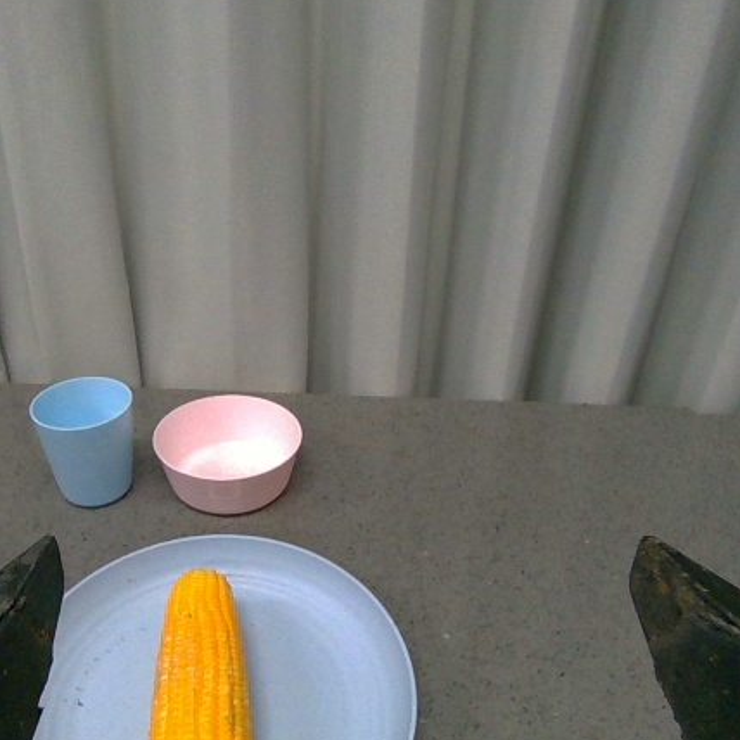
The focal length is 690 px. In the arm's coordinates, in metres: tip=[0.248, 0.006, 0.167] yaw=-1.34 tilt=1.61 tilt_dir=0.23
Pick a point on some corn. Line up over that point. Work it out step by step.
Corn: pixel (201, 702)
Where the gripper would land: below the picture
Offset right in the picture: about -0.051 m
Offset up in the picture: about 0.153 m
Picture right, in the arm's axes = (cos(yaw), sin(yaw)) = (cos(-1.34), sin(-1.34)) = (0.229, -0.973)
Picture up, in the arm's axes = (-sin(yaw), cos(yaw)) = (0.973, 0.229)
Move = offset right * picture right + offset up * picture up = -0.051 * (0.229, -0.973) + 0.153 * (0.973, 0.229) = (0.137, 0.085) m
Target = tip + move = (0.248, 0.006) + (0.137, 0.085) = (0.385, 0.091) m
Distance to move = sqrt(0.137^2 + 0.085^2) = 0.161 m
Lined up already (within 0.02 m)? 0.161 >= 0.02, so no
